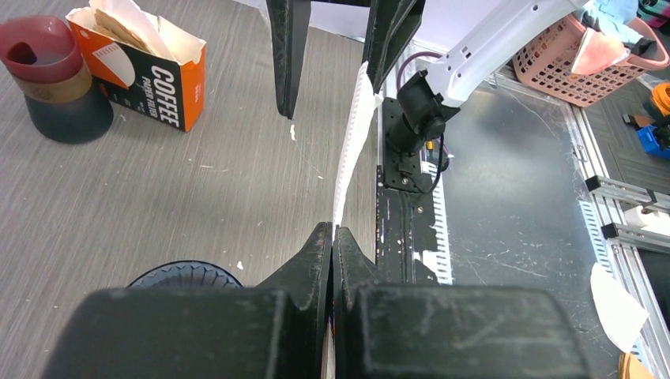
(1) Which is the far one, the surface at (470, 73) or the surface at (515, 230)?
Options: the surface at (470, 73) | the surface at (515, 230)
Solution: the surface at (515, 230)
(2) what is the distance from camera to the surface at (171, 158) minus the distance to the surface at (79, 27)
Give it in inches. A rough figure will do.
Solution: 4 inches.
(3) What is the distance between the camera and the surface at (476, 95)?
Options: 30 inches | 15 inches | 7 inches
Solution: 30 inches
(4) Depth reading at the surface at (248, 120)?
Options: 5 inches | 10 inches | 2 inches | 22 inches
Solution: 22 inches
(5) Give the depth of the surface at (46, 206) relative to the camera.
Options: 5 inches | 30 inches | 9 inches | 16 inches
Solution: 16 inches
